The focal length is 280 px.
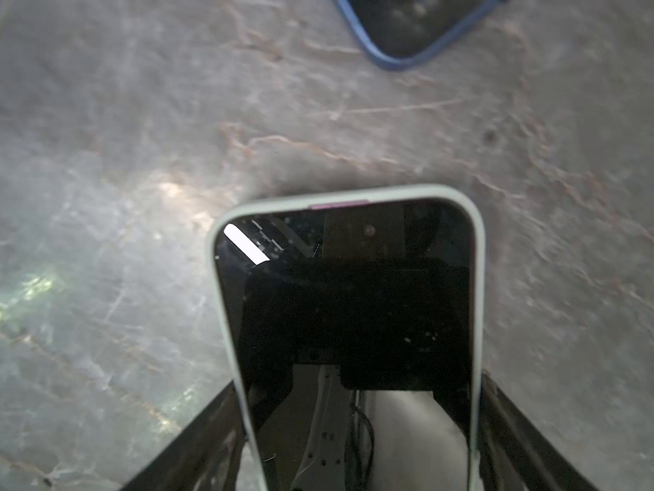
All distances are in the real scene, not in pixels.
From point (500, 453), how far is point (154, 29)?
0.130 meters

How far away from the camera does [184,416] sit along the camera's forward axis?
108mm

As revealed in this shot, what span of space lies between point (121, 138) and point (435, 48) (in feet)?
0.284

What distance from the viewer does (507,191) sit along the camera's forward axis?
77 millimetres

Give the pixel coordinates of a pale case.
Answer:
(480, 270)

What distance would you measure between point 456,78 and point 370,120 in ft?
0.083

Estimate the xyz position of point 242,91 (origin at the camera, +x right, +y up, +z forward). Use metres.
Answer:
(-0.022, 0.039, 0.076)

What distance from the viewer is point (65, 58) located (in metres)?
0.078

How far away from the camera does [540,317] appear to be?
8.7 centimetres

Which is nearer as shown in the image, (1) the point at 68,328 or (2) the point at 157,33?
(2) the point at 157,33

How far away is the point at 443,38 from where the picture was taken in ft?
0.204

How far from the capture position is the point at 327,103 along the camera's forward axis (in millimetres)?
75

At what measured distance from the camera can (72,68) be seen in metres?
0.079

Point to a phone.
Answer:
(351, 298)

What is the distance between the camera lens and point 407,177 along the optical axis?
0.258 feet

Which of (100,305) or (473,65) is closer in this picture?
(473,65)

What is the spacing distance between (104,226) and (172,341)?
39 millimetres

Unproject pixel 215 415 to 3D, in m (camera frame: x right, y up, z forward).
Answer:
(-0.027, -0.040, 0.075)
